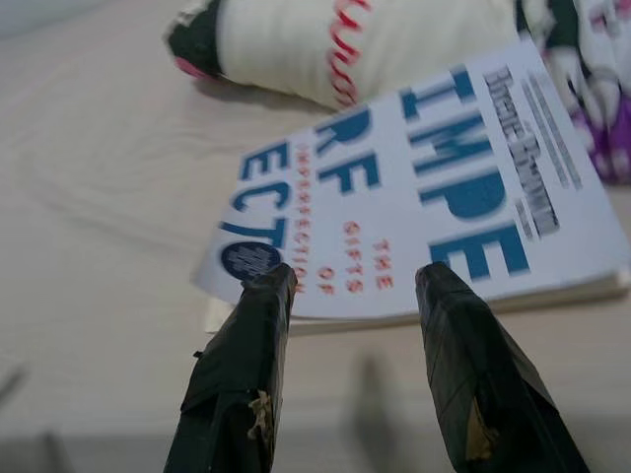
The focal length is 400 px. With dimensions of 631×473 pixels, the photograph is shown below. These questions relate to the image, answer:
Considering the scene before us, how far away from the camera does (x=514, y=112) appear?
201mm

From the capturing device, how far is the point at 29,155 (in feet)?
1.512

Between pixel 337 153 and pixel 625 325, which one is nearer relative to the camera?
pixel 625 325

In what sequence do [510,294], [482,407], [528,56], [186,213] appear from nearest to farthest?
[482,407] → [510,294] → [528,56] → [186,213]

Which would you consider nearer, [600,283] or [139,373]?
[600,283]

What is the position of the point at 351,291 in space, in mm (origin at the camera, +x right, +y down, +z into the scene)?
(18, 30, 200)

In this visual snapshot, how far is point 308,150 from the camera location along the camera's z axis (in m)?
0.264

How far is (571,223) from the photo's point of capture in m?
0.166

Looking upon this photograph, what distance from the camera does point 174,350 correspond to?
0.230m

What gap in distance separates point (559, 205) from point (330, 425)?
14.1 centimetres

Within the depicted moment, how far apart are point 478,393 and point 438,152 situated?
16.8cm

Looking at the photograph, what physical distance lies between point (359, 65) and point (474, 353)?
0.232 meters

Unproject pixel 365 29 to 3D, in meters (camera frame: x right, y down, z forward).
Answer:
(0.033, -0.129, 0.256)

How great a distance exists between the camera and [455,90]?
0.226 meters

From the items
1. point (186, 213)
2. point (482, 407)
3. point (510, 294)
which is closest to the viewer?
point (482, 407)

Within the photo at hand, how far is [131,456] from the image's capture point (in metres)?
0.211

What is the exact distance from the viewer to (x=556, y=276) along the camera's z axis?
0.536ft

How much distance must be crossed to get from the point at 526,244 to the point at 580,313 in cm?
4.1

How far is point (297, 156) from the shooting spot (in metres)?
0.267

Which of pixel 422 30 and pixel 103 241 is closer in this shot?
pixel 422 30

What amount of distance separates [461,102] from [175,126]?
0.912 feet

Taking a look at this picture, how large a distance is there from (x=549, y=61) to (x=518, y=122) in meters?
0.039

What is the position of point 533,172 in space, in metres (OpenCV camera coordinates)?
(0.101, -0.026, 0.183)
